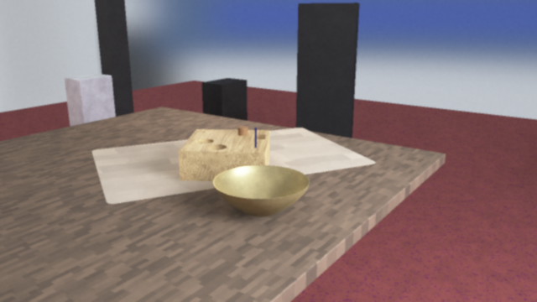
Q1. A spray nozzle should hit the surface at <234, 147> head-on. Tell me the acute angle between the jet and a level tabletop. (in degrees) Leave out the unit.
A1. 90

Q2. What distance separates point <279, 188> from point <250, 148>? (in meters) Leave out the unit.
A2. 0.161

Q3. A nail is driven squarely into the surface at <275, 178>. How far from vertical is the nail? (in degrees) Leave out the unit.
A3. 49

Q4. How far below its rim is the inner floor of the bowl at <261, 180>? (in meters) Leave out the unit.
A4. 0.060

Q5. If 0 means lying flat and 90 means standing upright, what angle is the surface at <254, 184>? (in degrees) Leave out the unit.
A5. 43

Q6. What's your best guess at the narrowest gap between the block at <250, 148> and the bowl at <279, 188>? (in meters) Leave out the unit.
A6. 0.061

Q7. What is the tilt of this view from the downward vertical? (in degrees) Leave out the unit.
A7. 73

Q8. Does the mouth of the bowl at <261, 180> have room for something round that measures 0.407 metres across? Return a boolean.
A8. false

